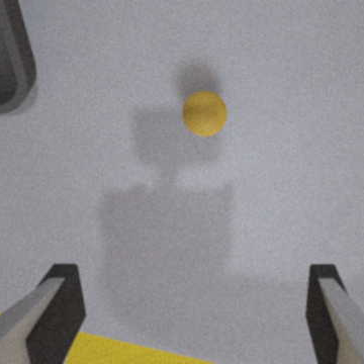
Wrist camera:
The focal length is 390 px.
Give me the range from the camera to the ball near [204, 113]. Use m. 0.308 m
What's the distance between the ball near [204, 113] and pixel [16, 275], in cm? 31.3 cm
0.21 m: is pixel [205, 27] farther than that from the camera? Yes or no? yes
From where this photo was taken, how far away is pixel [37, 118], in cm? 34.9 cm
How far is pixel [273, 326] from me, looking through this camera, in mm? 579 mm
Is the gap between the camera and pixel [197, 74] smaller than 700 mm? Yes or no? yes
